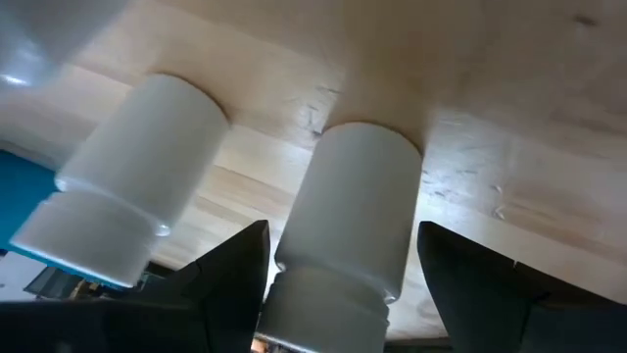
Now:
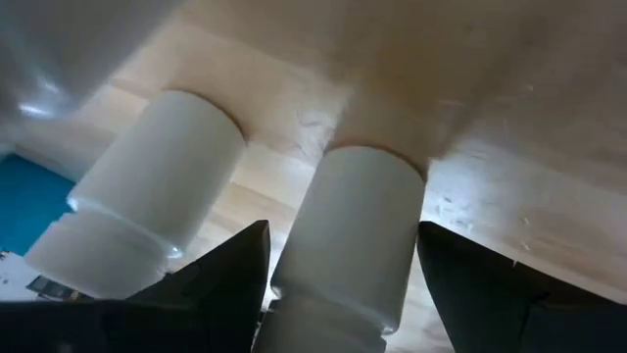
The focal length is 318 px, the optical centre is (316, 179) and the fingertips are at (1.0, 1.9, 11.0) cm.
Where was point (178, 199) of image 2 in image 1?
[165, 179]
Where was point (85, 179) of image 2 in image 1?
[71, 162]
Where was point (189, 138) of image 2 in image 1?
[173, 120]
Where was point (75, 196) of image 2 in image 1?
[63, 177]
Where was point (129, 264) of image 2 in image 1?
[120, 240]
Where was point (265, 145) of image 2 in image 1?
[250, 127]
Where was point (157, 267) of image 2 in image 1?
[147, 243]
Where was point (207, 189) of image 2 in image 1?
[193, 172]
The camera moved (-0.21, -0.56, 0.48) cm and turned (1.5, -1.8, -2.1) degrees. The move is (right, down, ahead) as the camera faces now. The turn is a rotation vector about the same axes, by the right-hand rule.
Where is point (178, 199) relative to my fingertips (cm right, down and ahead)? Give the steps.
Match in image 1: (165, 179)
Lens distortion: small
With the camera's turn undone = (165, 179) rotated by (-1.5, 1.8, 2.1) degrees = (177, 182)
Parallax in y = 182 − 199 = -17 px
Pixels from centre = 182 − 179 = 3 px
Depth = (focal length × move down − pixels from centre × move ahead) ÷ parallax = (318 × (-0.56) − 3 × 0.48) ÷ (-17) = (-178.08 − 1.44) ÷ (-17) = -179.52 ÷ (-17) = 10.6 cm
Right of the camera = (x − centre x) × depth ÷ focal length = (178 − 316) × 10.6 ÷ 318 = -4.6 cm
Down from the camera = (y − centre y) × depth ÷ focal length = (199 − 179) × 10.6 ÷ 318 = 0.7 cm
From the fingertips = (right, down, depth) − fingertips = (-4.6, 0.7, 10.6) − (1.0, 1.9, 11.0) = (-5.6, -1.2, -0.4) cm
Between the fingers? no
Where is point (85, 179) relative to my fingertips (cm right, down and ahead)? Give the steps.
Match in image 1: (71, 162)
Lens distortion: small
With the camera's turn undone = (71, 162) rotated by (-1.5, 1.8, 2.1) degrees = (87, 162)
Parallax in y = 162 − 179 = -17 px
Pixels from centre = 162 − 179 = -17 px
Depth = (focal length × move down − pixels from centre × move ahead) ÷ parallax = (318 × (-0.56) − (-17) × 0.48) ÷ (-17) = (-178.08 − (-8.16)) ÷ (-17) = -169.92 ÷ (-17) = 10.0 cm
Right of the camera = (x − centre x) × depth ÷ focal length = (85 − 316) × 10.0 ÷ 318 = -7.3 cm
Down from the camera = (y − centre y) × depth ÷ focal length = (179 − 179) × 10.0 ÷ 318 = 0.0 cm
From the fingertips = (right, down, depth) − fingertips = (-7.3, 0.0, 10.0) − (1.0, 1.9, 11.0) = (-8.3, -1.9, -1.0) cm
Between the fingers? no
